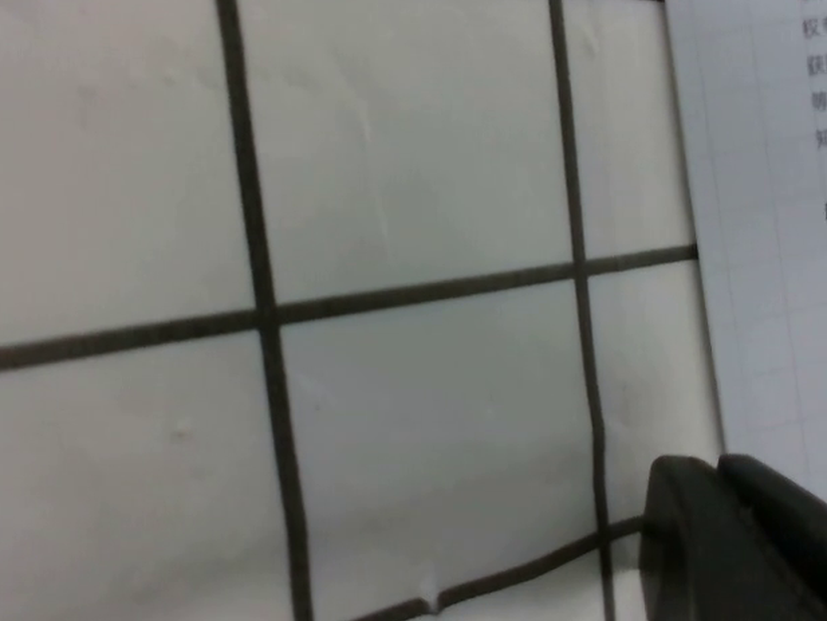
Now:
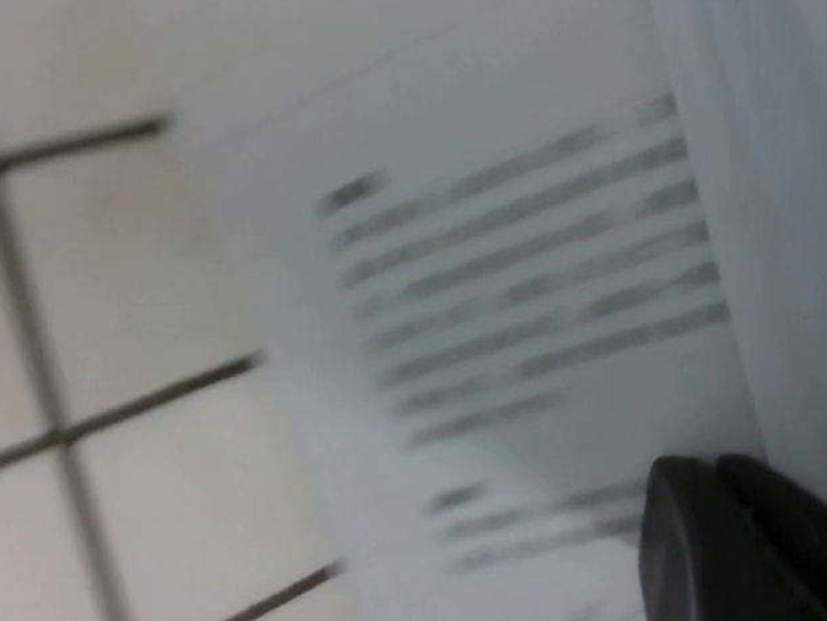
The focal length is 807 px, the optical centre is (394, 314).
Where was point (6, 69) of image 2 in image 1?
out of view
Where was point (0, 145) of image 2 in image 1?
out of view
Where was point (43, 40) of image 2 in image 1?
out of view
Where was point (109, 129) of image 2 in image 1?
out of view
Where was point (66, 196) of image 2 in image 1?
out of view
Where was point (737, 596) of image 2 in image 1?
on the gripper
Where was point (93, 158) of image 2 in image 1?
out of view
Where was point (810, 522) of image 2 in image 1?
on the gripper
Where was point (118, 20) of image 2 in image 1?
out of view
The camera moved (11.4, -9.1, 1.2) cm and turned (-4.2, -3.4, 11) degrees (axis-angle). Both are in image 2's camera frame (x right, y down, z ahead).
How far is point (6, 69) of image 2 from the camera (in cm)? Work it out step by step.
Same point in image 1: out of view, so can't triangulate
Depth ≈ 13.5 cm
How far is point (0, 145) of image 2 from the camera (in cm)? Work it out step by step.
Same point in image 1: out of view, so can't triangulate
Depth ≈ 13.5 cm
